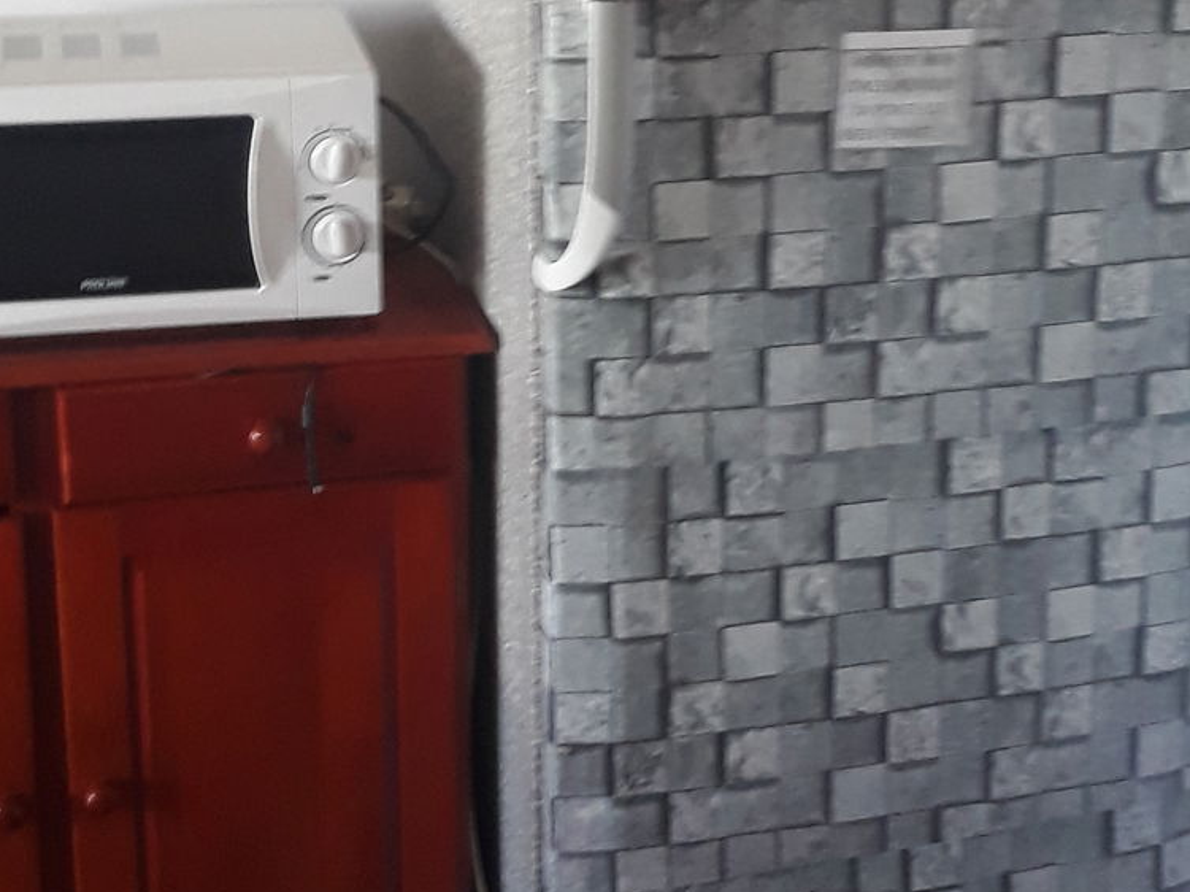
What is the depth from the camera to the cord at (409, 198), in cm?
282.6
